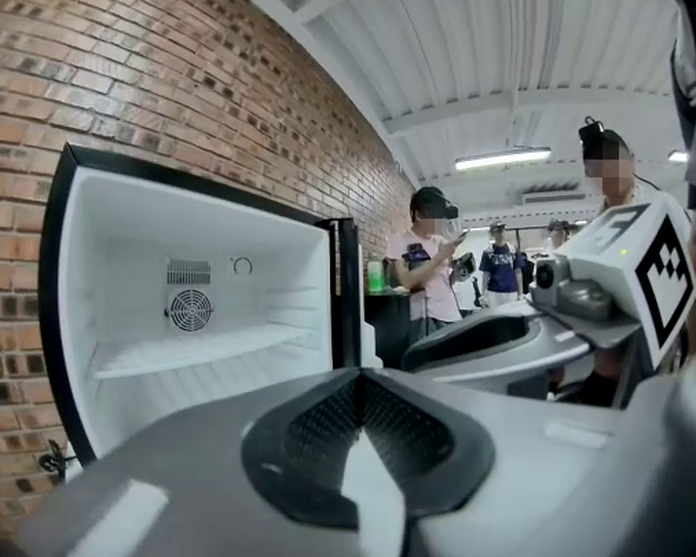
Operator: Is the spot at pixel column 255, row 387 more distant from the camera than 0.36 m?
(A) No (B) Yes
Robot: (B)
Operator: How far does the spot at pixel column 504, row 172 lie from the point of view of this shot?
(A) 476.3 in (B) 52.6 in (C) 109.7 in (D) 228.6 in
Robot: (C)
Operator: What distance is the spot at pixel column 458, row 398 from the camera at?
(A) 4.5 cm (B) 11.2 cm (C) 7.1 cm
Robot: (C)
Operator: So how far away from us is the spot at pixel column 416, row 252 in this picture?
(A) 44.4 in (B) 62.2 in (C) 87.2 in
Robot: (A)
